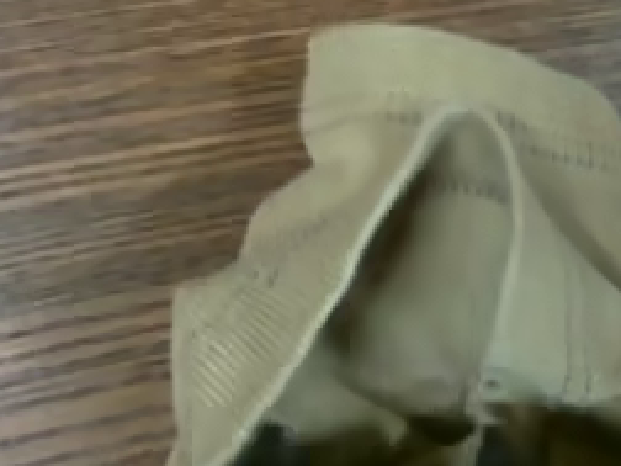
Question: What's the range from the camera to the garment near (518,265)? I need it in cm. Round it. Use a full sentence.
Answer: In this image, the depth of the garment near (518,265) is roughly 9 centimetres.

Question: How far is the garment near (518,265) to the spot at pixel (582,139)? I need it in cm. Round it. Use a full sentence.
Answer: A string stretched from the garment near (518,265) to the spot at pixel (582,139) would measure 2 centimetres.

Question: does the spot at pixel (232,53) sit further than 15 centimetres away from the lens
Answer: no

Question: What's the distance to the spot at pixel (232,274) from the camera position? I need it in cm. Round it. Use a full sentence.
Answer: Seen from the camera, the spot at pixel (232,274) lies at a depth of 10 centimetres.

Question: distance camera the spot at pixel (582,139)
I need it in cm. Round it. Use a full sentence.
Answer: The camera sees the spot at pixel (582,139) at a depth of 10 centimetres.

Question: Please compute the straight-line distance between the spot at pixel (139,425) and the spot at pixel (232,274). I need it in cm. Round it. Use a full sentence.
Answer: The spot at pixel (232,274) lies at a distance from the spot at pixel (139,425) of about 3 centimetres.

